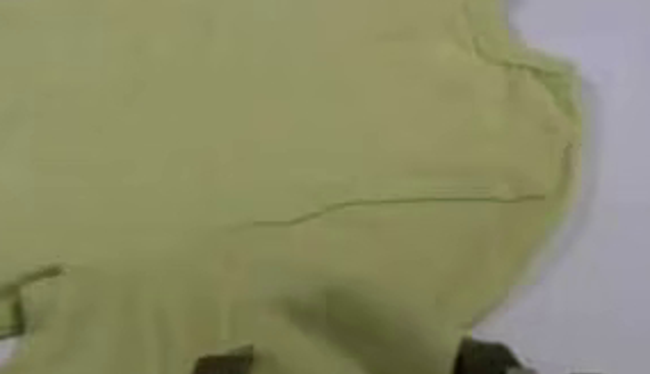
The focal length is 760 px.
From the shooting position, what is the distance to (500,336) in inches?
9.66

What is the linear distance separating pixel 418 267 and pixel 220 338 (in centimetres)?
7.5

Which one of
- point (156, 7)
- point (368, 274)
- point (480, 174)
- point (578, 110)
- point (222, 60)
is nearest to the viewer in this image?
point (368, 274)

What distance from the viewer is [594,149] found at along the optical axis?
332mm

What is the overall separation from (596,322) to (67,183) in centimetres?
23.7

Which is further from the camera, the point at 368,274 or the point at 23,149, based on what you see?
the point at 23,149

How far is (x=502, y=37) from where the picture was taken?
0.420m

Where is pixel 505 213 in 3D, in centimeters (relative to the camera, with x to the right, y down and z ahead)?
(7.1, 1.0, 29.5)

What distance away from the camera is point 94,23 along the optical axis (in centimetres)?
52.2

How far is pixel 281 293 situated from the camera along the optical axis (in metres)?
0.256

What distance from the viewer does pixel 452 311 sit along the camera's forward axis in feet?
0.832

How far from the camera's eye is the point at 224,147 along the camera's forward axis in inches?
14.18

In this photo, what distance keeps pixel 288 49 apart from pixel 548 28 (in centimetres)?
15.2

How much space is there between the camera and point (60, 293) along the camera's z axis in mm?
267

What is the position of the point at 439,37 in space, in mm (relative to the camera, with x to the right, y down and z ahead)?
(66, -85, 436)

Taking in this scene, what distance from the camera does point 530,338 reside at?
0.243 m

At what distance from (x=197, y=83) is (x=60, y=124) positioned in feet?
0.252

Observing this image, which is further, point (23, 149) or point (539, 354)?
point (23, 149)

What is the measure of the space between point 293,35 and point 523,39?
13.8 cm

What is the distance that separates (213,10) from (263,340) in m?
0.331

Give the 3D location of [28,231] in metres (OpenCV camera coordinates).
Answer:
(-0.125, 0.019, 0.320)

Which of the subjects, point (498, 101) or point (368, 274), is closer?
point (368, 274)

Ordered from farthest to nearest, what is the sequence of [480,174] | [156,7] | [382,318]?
[156,7]
[480,174]
[382,318]
